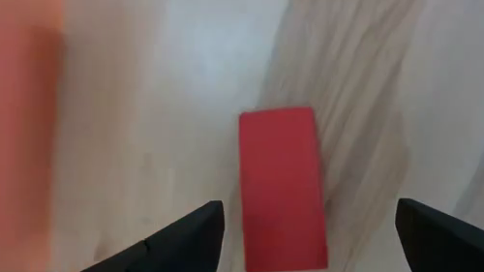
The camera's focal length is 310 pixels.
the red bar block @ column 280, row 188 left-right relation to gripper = left
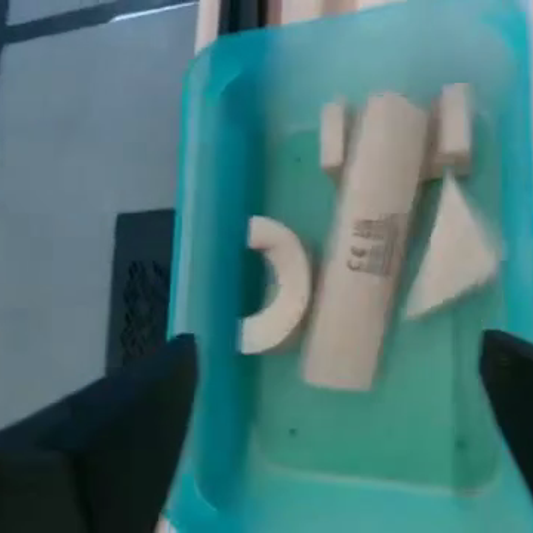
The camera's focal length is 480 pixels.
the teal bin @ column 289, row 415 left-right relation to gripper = left
